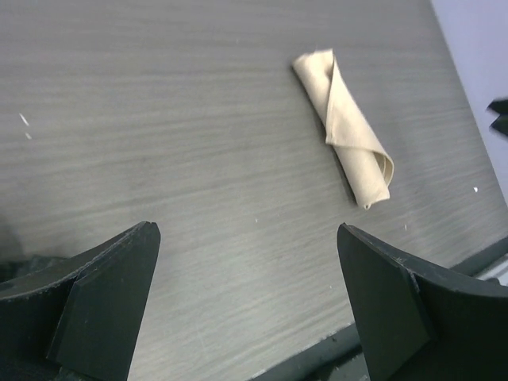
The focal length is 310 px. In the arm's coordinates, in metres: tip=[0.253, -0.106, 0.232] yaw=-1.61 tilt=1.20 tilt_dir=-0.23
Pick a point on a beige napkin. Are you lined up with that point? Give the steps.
Beige napkin: at (367, 166)
Going straight down, the gripper lands at: (162, 258)
Error right in the picture ≈ 0.275 m
Error up in the picture ≈ 0.137 m
Picture right, in the arm's axes = (cos(yaw), sin(yaw)) = (cos(-1.61), sin(-1.61)) = (-0.039, -0.999)
Picture up, in the arm's axes = (-sin(yaw), cos(yaw)) = (0.999, -0.039)
Move = error right · picture right + error up · picture up = 0.275 · (-0.039, -0.999) + 0.137 · (0.999, -0.039) = (0.126, -0.280) m
Goal = tip + move = (0.253, -0.106) + (0.126, -0.280) = (0.379, -0.386) m
Distance to move = √(0.126² + (-0.280)²) = 0.307 m
Lined up (within 0.02 m)? 0.307 ≥ 0.02, so no
